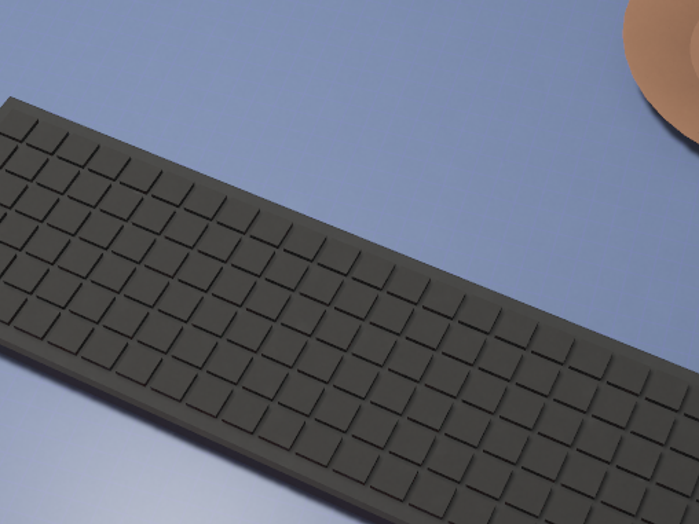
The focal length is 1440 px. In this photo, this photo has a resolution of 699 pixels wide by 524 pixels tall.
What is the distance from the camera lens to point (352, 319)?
692 millimetres

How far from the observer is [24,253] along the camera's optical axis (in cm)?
71.8

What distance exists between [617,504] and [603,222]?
0.539ft

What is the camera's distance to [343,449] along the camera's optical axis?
0.65 m

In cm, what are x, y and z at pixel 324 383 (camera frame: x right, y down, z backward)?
(-1.2, 5.7, -67.3)

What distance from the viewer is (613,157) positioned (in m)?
0.76

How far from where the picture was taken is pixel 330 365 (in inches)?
26.59

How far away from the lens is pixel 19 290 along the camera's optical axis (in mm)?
706

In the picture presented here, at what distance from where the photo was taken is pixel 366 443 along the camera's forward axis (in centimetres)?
65.6

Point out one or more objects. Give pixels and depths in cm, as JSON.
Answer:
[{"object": "keyboard", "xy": [346, 370], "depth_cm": 67.4}]

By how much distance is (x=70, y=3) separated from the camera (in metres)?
0.83

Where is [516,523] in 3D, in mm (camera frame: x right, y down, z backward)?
(73, 114, -630)
